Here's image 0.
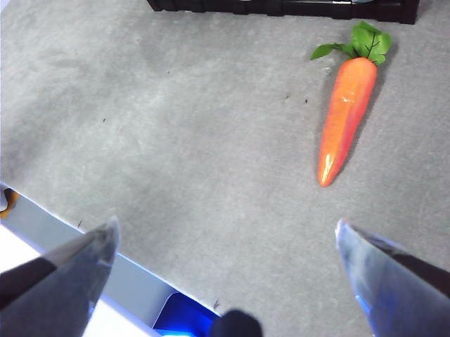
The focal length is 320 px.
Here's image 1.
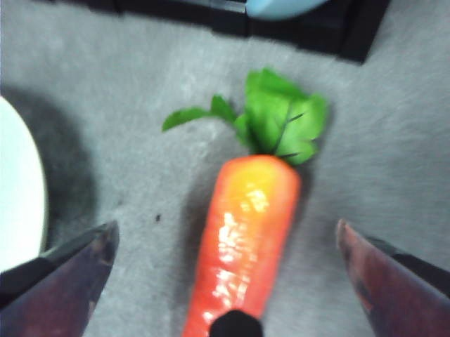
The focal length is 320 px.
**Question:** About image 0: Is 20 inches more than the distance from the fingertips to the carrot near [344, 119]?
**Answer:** Yes

